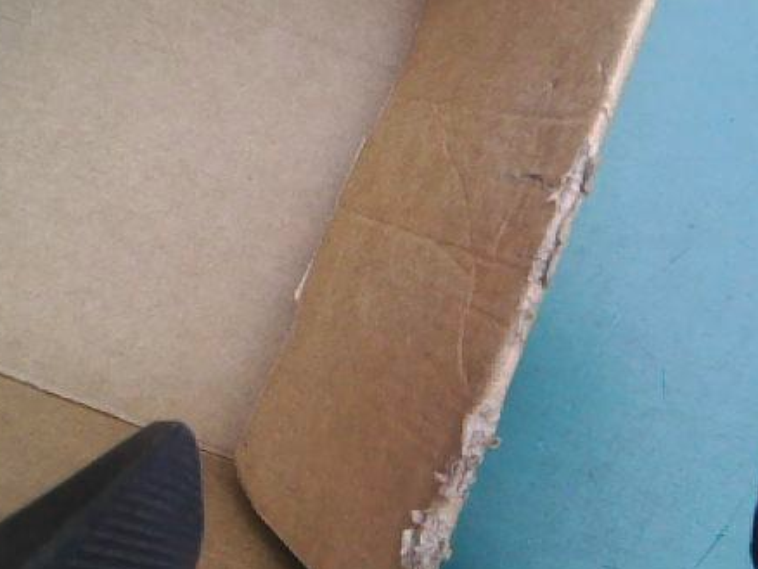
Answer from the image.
TCP lateral offset to the box located at (255, 182) (millimetres) = 76 left
forward reach from the jaw tips to the box located at (255, 182) (millimetres) = 182
